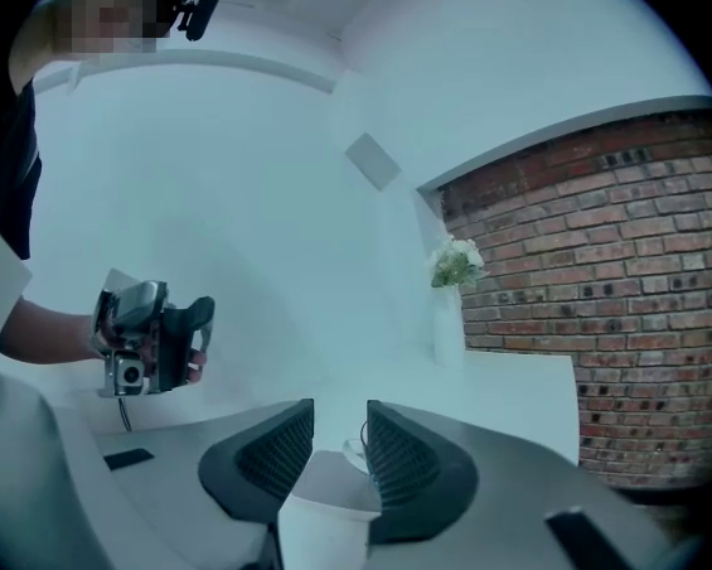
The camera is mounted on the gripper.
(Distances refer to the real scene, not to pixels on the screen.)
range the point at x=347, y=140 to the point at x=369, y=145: 4 inches
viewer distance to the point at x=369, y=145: 26 inches
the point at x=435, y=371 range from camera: 19 inches
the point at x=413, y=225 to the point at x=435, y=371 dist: 20 inches
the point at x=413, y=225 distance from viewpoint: 28 inches
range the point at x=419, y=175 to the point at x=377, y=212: 9 inches
